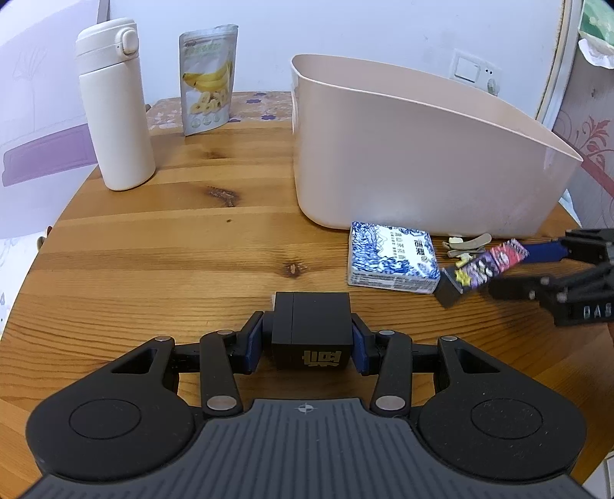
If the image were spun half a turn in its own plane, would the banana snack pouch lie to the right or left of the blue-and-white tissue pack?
right

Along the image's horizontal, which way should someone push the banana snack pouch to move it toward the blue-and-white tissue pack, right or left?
right

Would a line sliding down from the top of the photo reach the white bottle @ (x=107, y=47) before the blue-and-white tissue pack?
yes

